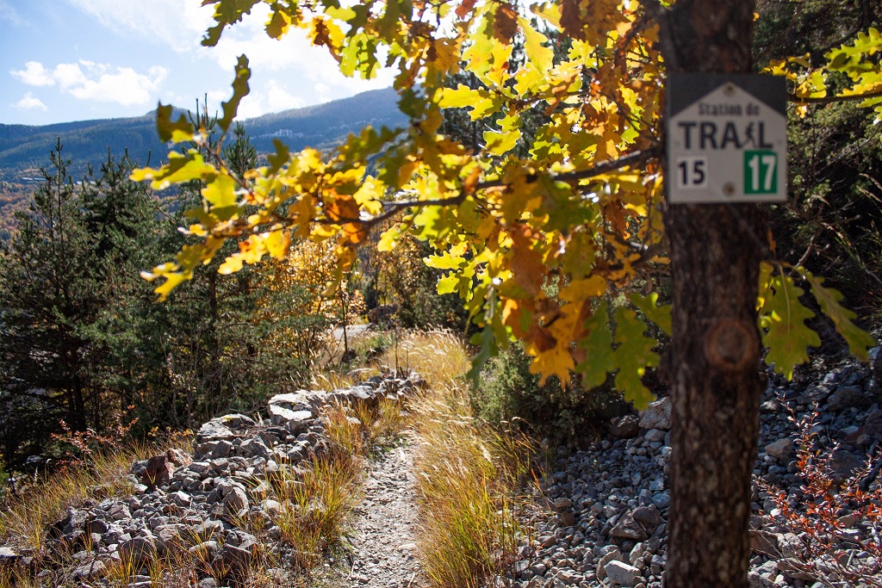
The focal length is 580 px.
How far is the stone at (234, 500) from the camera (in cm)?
351.6
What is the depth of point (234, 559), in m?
3.04
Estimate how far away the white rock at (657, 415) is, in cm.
375.0
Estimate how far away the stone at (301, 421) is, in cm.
477.7
